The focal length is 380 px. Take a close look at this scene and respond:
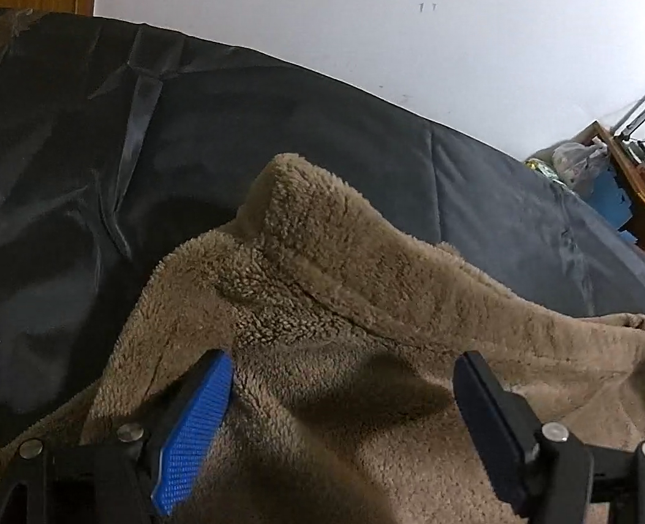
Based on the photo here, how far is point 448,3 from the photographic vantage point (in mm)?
1124

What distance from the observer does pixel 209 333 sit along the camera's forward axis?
0.127 m

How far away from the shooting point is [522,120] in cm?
148.1

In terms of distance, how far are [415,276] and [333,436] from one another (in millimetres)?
68

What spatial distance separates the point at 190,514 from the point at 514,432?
0.098 metres

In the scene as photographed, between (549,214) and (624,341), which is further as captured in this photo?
(549,214)

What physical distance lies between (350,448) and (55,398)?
0.119 meters

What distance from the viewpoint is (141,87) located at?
0.741 feet

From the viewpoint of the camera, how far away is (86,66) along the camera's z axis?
219 mm

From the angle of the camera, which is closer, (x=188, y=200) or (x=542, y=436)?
(x=542, y=436)

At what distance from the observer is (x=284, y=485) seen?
109 millimetres

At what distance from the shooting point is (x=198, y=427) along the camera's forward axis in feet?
0.298

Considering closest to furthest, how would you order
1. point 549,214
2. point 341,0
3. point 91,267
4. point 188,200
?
point 91,267, point 188,200, point 549,214, point 341,0

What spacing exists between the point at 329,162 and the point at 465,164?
14.1 centimetres

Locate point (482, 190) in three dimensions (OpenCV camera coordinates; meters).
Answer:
(0.138, -0.062, 0.303)

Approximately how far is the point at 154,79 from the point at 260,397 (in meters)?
0.234

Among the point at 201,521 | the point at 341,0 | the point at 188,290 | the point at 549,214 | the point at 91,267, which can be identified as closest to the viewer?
the point at 201,521

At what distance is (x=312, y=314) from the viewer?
0.455 ft

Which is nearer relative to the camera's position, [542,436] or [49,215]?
[542,436]

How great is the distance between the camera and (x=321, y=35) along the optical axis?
1322mm

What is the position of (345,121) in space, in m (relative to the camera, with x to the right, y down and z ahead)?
(0.017, -0.109, 0.280)

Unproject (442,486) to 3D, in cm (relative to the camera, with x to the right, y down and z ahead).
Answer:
(4.5, 8.7, 12.3)

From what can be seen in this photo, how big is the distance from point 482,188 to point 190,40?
0.289 metres
